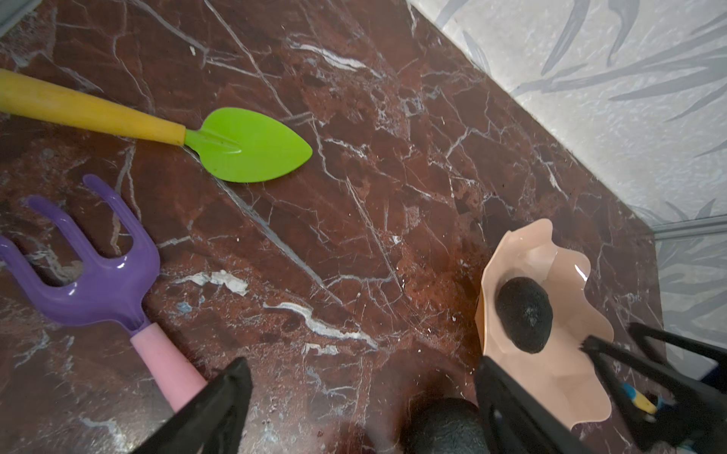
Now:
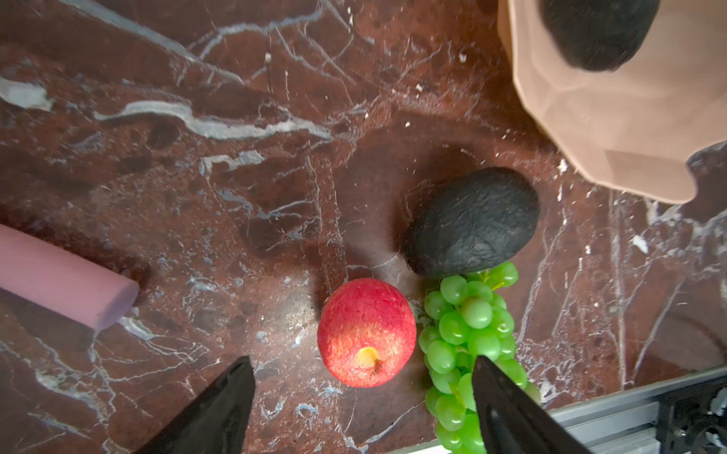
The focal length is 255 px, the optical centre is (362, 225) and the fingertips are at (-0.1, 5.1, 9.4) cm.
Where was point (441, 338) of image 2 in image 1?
out of view
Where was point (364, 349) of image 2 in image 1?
out of view
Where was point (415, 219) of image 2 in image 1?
[413, 420]
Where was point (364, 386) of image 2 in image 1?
out of view
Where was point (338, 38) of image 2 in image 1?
[395, 293]
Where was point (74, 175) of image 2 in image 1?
[235, 336]
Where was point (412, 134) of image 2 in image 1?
[421, 357]
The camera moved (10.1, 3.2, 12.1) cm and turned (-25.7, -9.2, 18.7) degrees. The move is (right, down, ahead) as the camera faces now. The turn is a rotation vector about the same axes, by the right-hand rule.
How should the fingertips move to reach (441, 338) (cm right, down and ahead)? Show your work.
Match in image 1: out of view, so can't triangulate
Depth by eye ≈ 17.4 cm
Right of the camera ≈ 5.4 cm
Down from the camera ≈ 7.2 cm
From the fingertips = (right, down, depth) − fingertips = (5.4, 7.2, 17.4) − (-0.1, 5.1, 9.4) = (5.5, 2.1, 8.0) cm
If I closed now, would that point be between the fingertips? no
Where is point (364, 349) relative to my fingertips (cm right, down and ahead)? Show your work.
Match in image 1: out of view, so can't triangulate
Depth by eye ≈ 13.7 cm
Right of the camera ≈ 0.1 cm
Down from the camera ≈ 6.2 cm
From the fingertips = (right, down, depth) − fingertips = (0.1, 6.2, 13.7) − (-0.1, 5.1, 9.4) = (0.2, 1.1, 4.3) cm
If I closed now, would that point be between the fingertips? no
